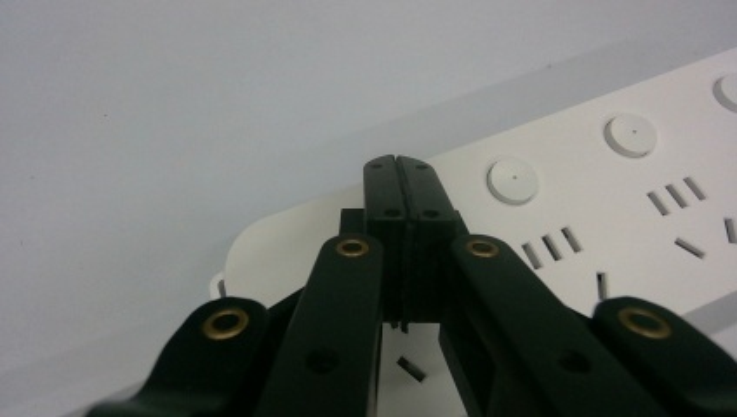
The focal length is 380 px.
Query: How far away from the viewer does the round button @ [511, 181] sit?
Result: The depth is 11.3 cm.
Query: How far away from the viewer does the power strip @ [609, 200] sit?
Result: The depth is 11.1 cm.
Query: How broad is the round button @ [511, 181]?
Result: About 1.5 cm.
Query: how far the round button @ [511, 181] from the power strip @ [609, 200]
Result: Close to 2.9 cm.
